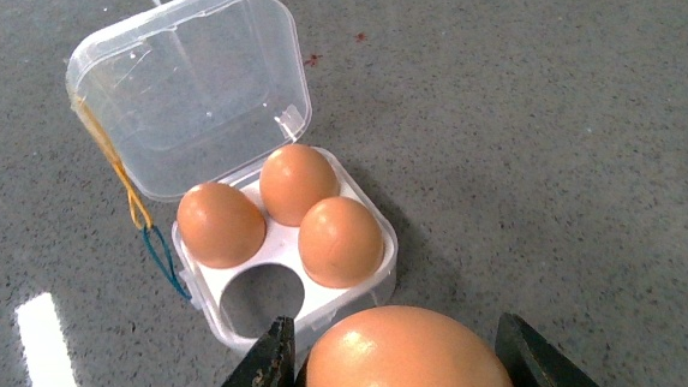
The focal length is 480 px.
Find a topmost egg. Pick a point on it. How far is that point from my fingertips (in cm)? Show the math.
Where the fingertips would meet: at (384, 331), depth ≈ 10.0 cm
Topmost egg: at (299, 177), depth ≈ 24.6 cm
Ahead = object depth − fingertip depth = 24.6 − 10.0 = 14.6 cm
Right of the fingertips ≈ -3.2 cm
Down from the fingertips ≈ -4.7 cm
Total distance = √(ahead² + right² + down²) = √(14.6² + (-3.2)² + (-4.7)²) = 15.7 cm
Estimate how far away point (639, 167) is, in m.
0.285
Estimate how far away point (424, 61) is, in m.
0.376
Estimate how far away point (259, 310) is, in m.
0.242
